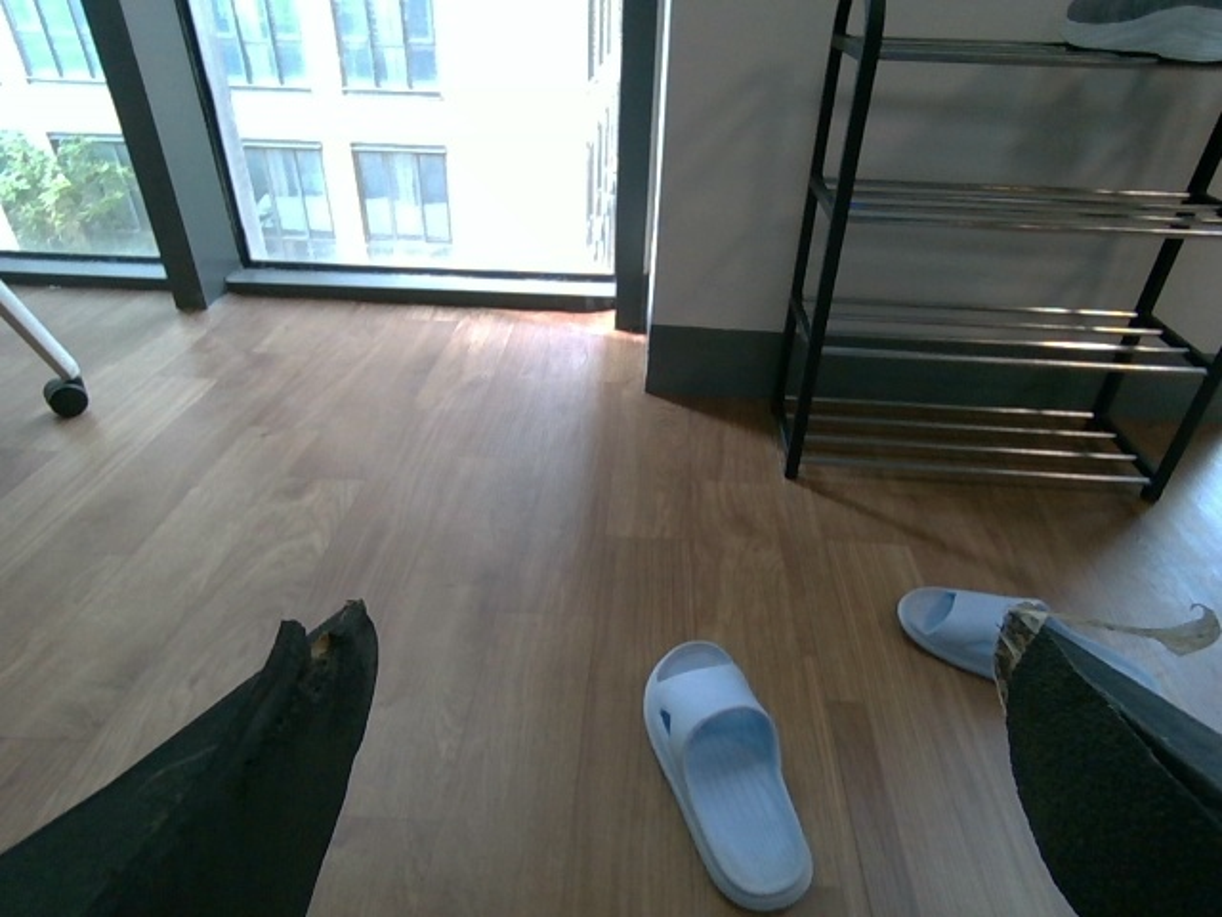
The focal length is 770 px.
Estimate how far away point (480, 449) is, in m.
1.098
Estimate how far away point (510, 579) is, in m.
0.856
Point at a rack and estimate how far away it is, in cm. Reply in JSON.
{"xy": [1100, 344], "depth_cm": 106.3}
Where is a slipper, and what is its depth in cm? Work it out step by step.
Position in the image: (715, 740)
Endpoints: (677, 800), (779, 755)
Size in the image = √((779 - 677)² + (800 - 755)²) = 111 px
Real size ≈ 9.3 cm
Distance from the camera = focal length · real size / size in the image = 770 · 9.3 / 111 = 64.5 cm
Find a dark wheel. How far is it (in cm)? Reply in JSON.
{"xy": [65, 396], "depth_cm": 119.8}
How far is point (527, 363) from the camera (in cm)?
134.6
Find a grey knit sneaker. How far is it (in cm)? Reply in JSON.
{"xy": [1177, 33], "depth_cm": 74.6}
